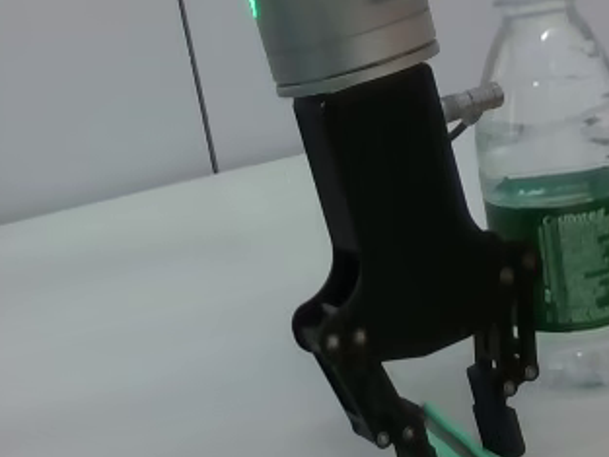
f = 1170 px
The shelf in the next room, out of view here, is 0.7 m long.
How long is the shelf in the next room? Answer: 0.7 m
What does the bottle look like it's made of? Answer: Clear plastic
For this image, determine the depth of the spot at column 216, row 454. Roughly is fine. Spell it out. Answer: Four hundred eighty-six millimetres
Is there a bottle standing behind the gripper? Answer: Yes, a bottle is standing behind it on the right.
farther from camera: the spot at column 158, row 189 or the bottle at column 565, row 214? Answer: The spot at column 158, row 189
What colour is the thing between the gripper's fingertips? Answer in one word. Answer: Green
